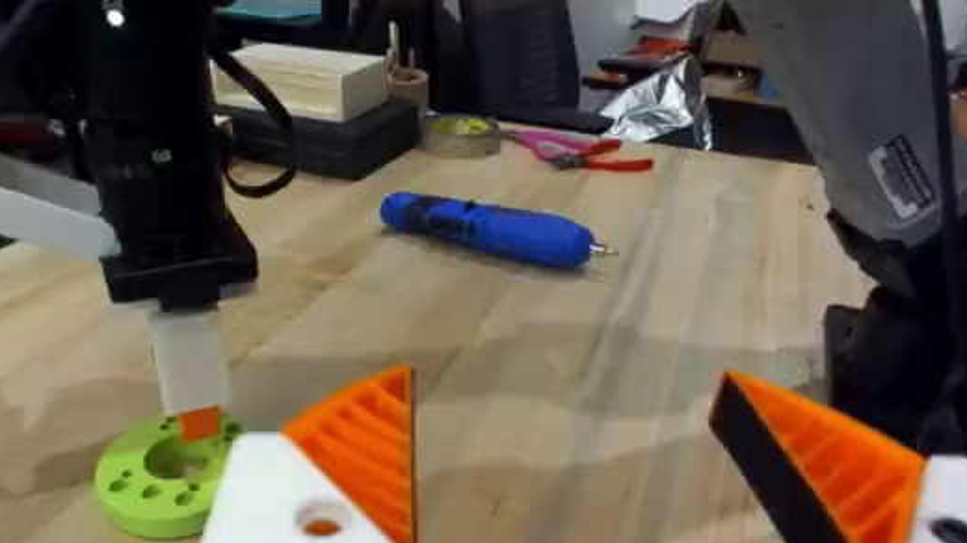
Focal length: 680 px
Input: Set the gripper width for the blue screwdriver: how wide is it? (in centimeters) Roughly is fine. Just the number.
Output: 4
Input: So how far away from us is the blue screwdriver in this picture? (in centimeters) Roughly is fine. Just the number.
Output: 59
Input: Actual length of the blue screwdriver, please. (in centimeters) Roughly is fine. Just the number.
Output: 22
